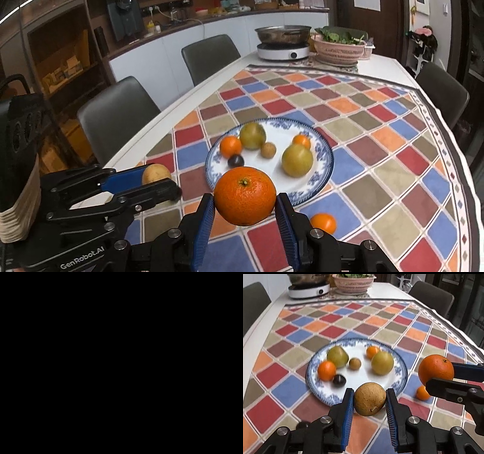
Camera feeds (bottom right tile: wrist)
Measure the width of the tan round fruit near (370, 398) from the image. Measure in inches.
1.0 inches
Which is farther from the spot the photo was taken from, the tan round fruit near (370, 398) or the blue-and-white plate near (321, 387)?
the blue-and-white plate
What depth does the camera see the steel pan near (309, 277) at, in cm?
63.1 centimeters
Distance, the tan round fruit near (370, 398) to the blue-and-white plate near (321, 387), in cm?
19.1 centimeters
